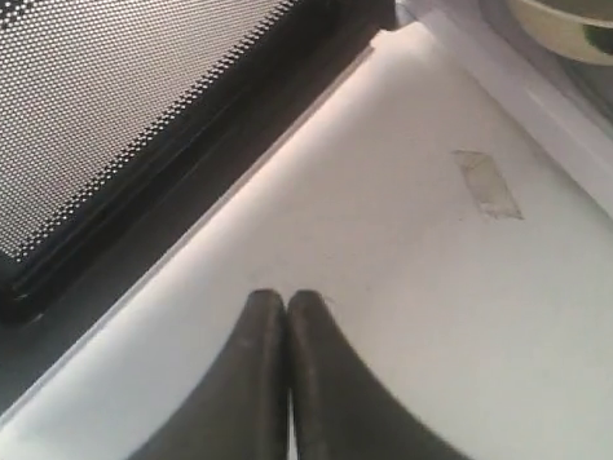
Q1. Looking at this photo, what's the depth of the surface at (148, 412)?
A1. 0.333 m

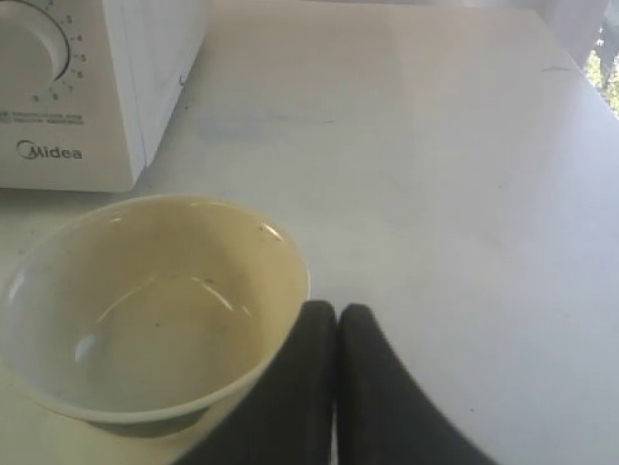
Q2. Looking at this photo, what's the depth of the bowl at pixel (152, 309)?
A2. 0.332 m

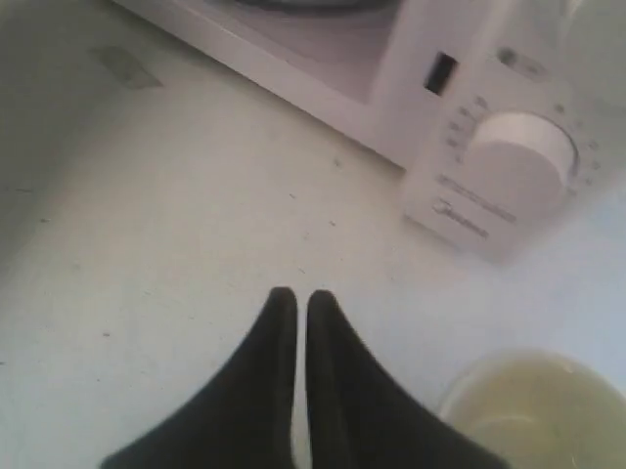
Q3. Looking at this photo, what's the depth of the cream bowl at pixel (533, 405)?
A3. 0.262 m

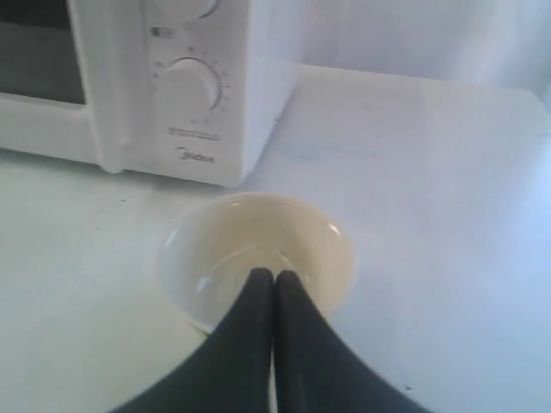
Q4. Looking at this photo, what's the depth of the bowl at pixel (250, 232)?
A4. 0.339 m

